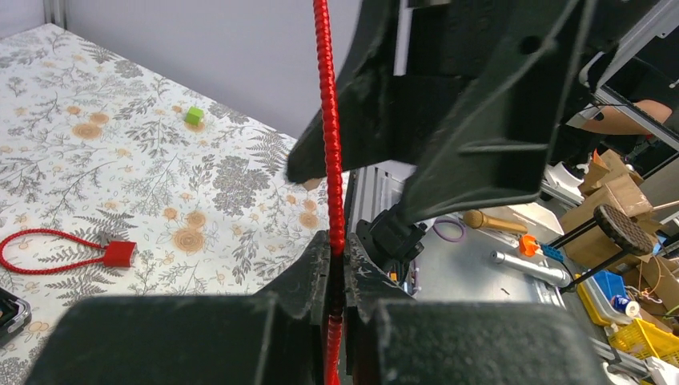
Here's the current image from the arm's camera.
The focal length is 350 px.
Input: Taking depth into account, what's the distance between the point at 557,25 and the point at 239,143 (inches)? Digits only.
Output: 26.3
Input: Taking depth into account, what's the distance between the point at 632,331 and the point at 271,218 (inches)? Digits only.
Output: 106.0
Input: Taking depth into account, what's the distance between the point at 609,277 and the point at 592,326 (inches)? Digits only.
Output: 15.7
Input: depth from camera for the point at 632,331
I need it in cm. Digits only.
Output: 220.4
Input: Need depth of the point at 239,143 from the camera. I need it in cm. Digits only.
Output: 72.1
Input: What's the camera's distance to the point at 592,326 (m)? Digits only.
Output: 2.310
